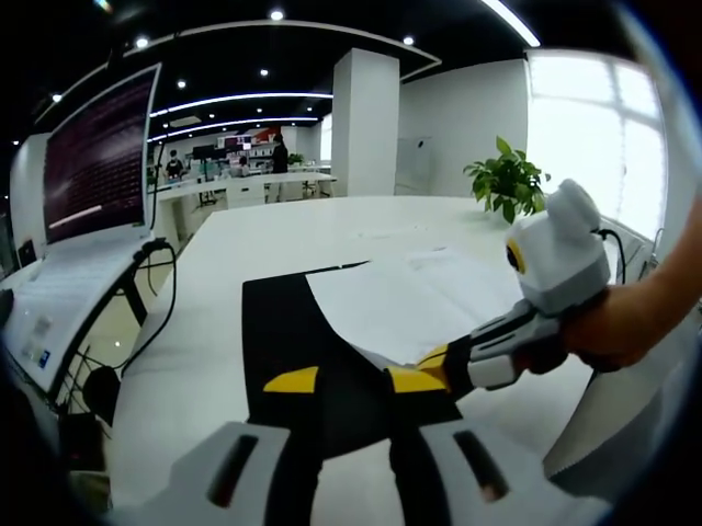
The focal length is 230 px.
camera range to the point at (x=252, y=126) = 552 cm
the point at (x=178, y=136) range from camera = 461 cm
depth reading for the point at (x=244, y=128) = 549 cm
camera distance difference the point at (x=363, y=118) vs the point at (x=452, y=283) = 211 cm
